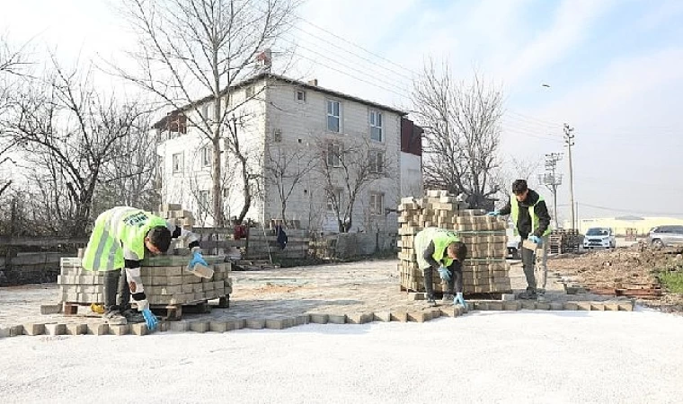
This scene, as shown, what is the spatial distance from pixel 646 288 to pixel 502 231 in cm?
325

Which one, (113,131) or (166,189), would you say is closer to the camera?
(113,131)

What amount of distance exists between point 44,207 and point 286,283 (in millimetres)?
8228

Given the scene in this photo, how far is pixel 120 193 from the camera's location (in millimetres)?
21562

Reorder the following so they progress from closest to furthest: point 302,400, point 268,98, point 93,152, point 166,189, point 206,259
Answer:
point 302,400
point 206,259
point 93,152
point 268,98
point 166,189

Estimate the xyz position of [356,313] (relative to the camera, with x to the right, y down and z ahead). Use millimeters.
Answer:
(193, 1453, 7016)

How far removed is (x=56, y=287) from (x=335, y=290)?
7084 mm

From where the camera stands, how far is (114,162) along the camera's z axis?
19906mm

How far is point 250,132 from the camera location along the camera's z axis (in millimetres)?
26938

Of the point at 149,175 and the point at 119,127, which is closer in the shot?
the point at 119,127

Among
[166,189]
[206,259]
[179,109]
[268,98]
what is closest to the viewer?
[206,259]

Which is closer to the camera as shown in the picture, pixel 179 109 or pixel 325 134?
pixel 179 109

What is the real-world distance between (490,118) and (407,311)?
27.8m

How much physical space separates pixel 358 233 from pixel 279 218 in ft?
13.4

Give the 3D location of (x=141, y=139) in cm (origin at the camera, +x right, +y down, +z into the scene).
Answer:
(-986, -308, 2664)

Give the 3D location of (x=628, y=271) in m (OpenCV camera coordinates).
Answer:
(7.03, 1.71, 13.23)

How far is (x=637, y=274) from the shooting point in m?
12.4

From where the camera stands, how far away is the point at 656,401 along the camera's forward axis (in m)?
3.76

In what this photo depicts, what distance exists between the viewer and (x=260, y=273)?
1789 cm

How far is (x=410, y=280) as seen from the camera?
30.5ft

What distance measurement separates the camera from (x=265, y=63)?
21.9 meters

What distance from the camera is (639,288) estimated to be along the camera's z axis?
9.85 meters

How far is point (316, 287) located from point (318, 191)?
1783 centimetres
